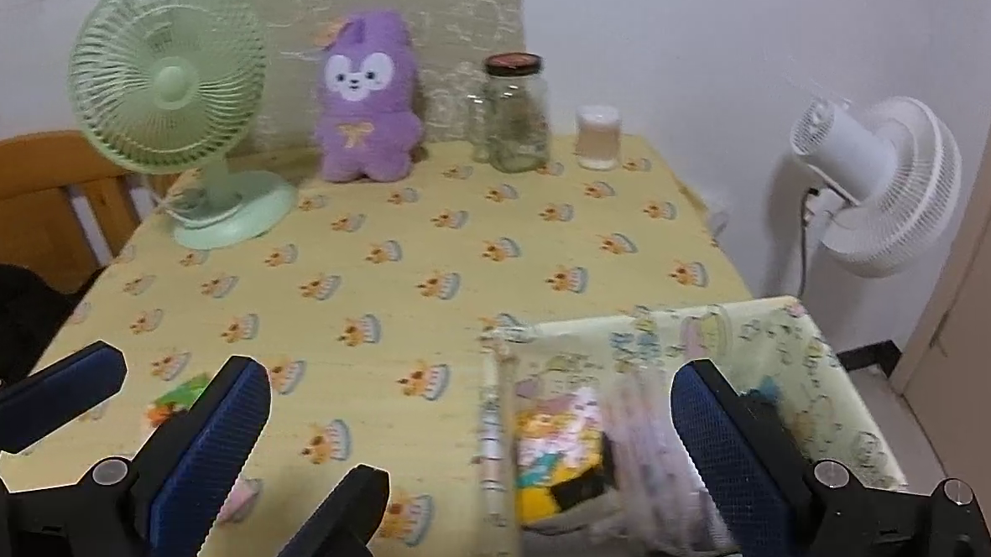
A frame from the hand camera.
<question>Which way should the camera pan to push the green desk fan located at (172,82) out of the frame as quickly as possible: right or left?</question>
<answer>Right</answer>
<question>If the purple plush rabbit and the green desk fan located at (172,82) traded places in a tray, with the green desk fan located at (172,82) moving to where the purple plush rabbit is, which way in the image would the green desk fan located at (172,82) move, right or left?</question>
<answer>Right</answer>
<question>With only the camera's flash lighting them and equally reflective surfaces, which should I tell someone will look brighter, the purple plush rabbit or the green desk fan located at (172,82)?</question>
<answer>The green desk fan</answer>
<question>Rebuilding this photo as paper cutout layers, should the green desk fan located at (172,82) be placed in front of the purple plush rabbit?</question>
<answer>Yes</answer>
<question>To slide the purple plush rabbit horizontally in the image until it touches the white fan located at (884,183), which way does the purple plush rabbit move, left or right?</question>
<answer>Right</answer>
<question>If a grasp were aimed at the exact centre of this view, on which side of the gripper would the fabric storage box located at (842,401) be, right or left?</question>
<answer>Right</answer>
